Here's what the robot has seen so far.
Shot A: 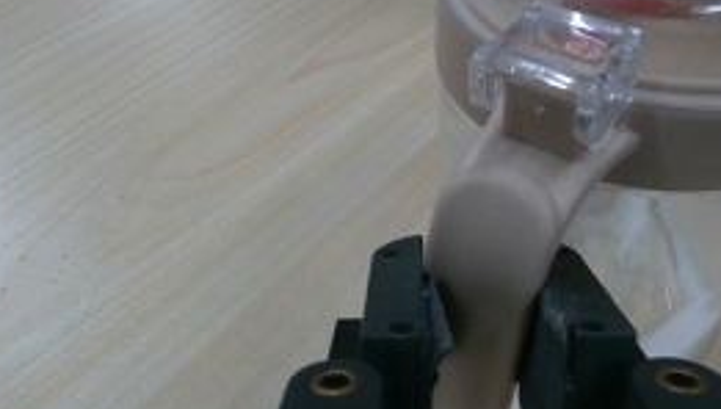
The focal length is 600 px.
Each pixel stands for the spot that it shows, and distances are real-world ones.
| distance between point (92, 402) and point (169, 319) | 3.0 cm |
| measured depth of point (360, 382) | 7.1 cm |
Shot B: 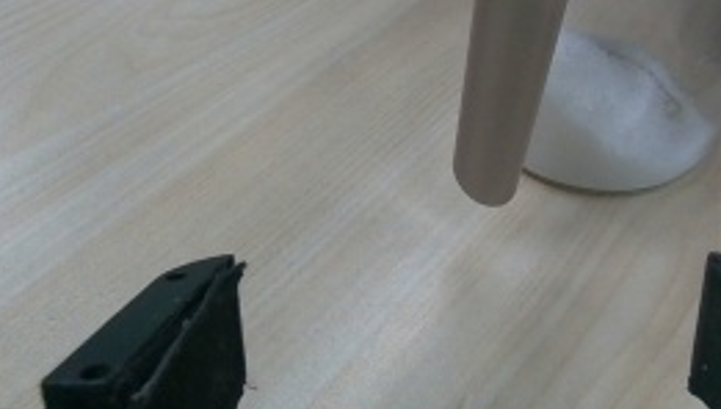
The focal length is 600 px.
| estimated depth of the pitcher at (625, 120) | 15.9 cm |
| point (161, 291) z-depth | 8.7 cm |
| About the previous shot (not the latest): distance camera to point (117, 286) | 19.4 cm |
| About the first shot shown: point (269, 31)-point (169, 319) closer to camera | Point (169, 319) |
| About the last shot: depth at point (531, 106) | 12.6 cm |
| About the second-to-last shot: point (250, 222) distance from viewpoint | 20.7 cm |
